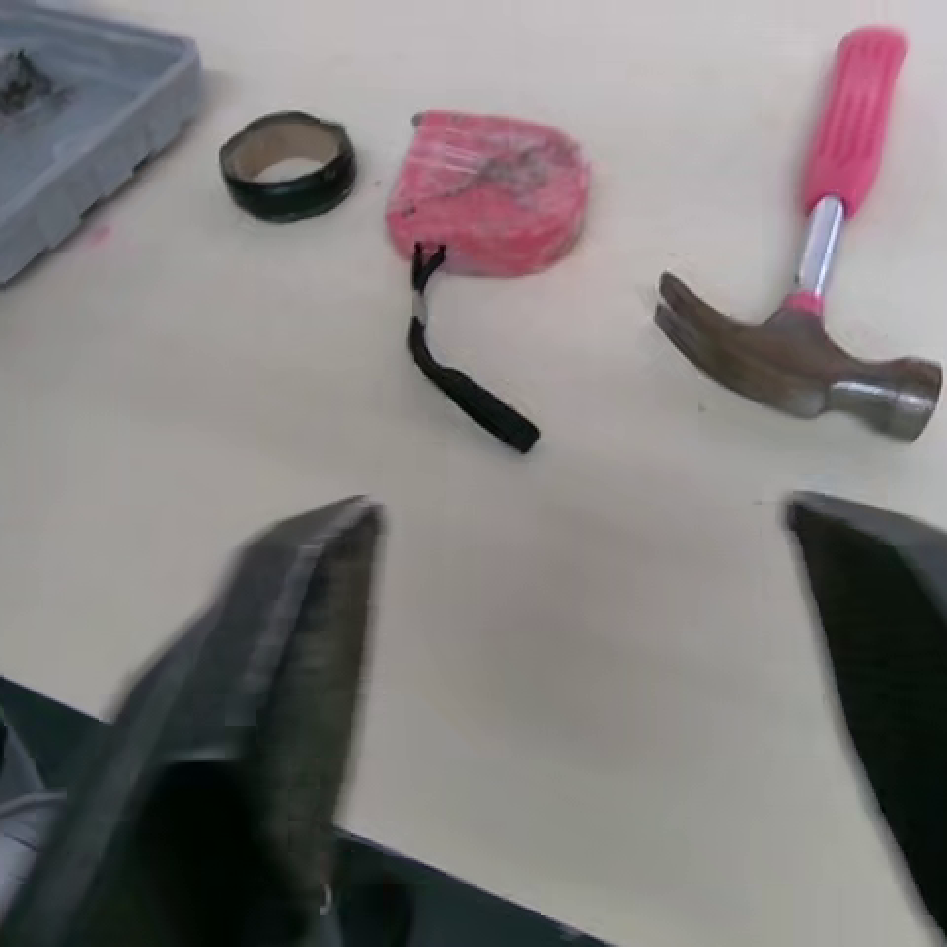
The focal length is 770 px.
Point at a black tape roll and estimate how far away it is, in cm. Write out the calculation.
Pixel: (279, 137)
Endpoints: (225, 180), (354, 151)
Size in the image = √((354 − 225)² + (180 − 151)²) = 132 px
Actual size ≈ 4.2 cm
Distance = focal length × actual size / size in the image = 770 × 4.2 / 132 = 24.5 cm
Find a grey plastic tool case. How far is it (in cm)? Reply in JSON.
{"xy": [20, 113], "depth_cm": 26.8}
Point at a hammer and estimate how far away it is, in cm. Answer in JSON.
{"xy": [782, 364], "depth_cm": 19.2}
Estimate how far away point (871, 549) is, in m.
0.081
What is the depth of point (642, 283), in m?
0.228
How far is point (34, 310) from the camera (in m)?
0.235
